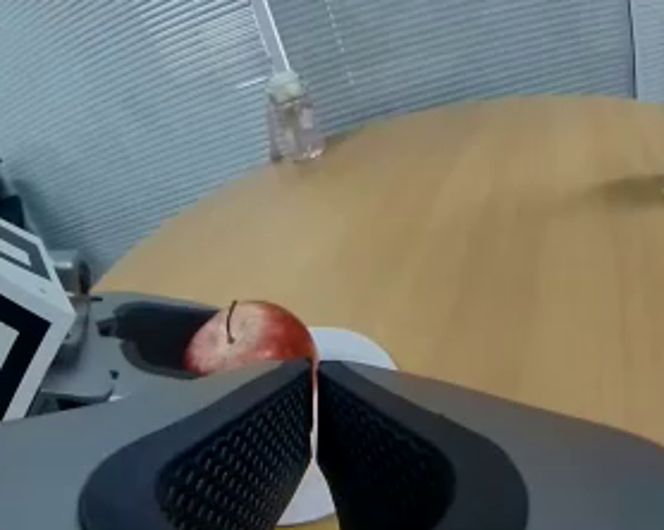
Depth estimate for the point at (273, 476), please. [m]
It's 0.093 metres away.
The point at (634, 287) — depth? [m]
0.236 metres or so.
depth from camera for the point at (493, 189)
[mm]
About 406 millimetres from the camera.
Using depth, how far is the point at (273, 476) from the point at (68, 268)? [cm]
Around 13.5 centimetres, point to point.
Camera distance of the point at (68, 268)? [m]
0.152 metres.
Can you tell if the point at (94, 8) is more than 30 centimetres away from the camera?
Yes.
